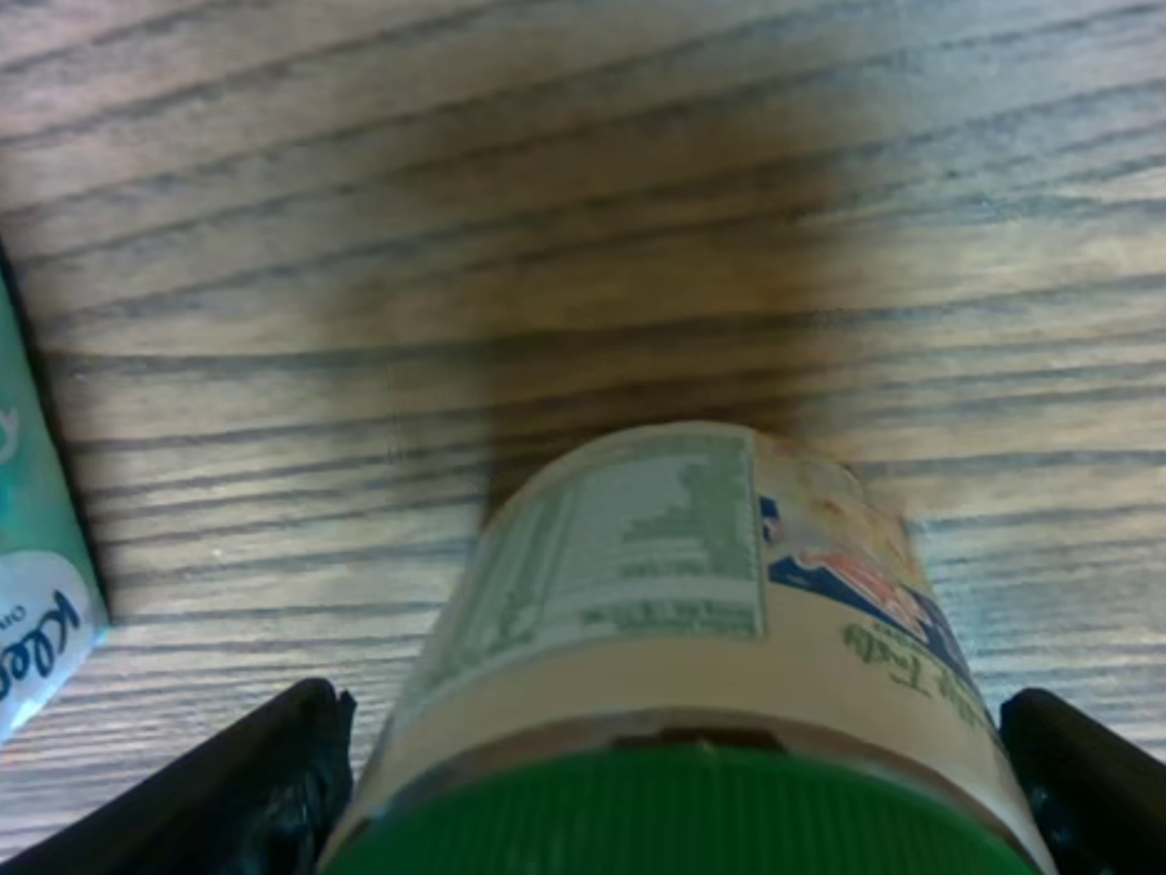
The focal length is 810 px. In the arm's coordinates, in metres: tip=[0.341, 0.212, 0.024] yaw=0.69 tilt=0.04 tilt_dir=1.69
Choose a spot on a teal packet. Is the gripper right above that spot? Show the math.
Teal packet: at (3, 595)
Spot straight below the gripper: (692, 587)
Offset right in the picture ≈ -0.086 m
Offset up in the picture ≈ 0.011 m
Picture right, in the arm's axes = (cos(yaw), sin(yaw)) = (cos(0.69), sin(0.69)) = (0.771, 0.637)
Picture up, in the arm's axes = (-sin(yaw), cos(yaw)) = (-0.637, 0.771)
Move = offset right × picture right + offset up × picture up = -0.086 × (0.771, 0.637) + 0.011 × (-0.637, 0.771) = (-0.073, -0.046) m
New position = tip + move = (0.341, 0.212) + (-0.073, -0.046) = (0.268, 0.166) m
Distance to move = √((-0.073)² + (-0.046)²) = 0.086 m
Lined up (within 0.02 m)? 0.086 ≥ 0.02, so no
